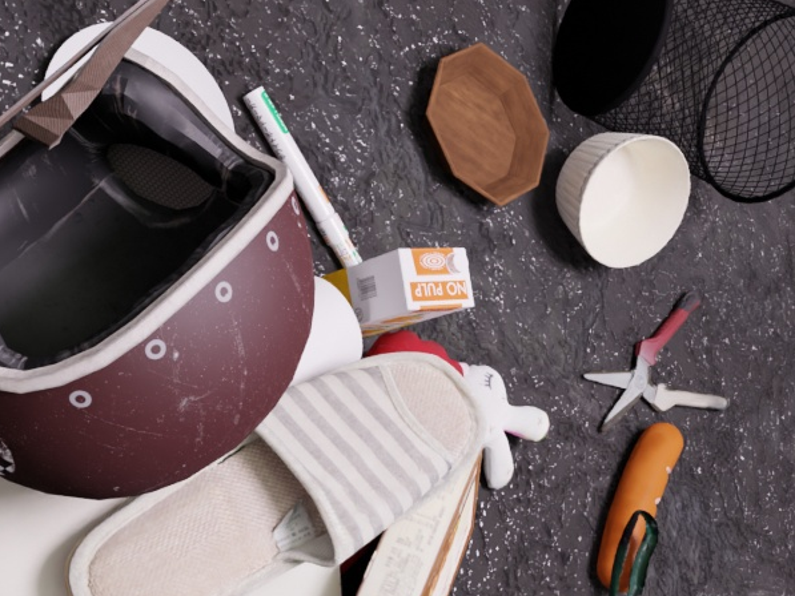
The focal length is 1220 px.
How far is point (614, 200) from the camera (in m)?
1.014
